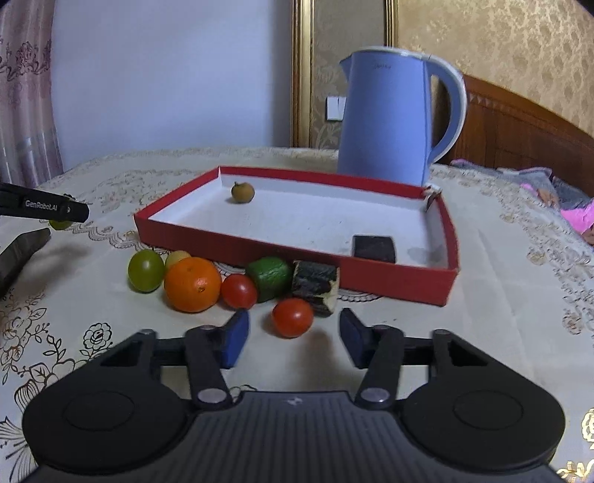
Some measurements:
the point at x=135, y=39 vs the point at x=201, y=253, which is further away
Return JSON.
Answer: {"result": "point at x=135, y=39"}
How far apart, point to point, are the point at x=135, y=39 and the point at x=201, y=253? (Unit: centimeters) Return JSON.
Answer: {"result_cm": 124.8}
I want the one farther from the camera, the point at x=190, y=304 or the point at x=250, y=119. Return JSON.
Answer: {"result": "point at x=250, y=119"}
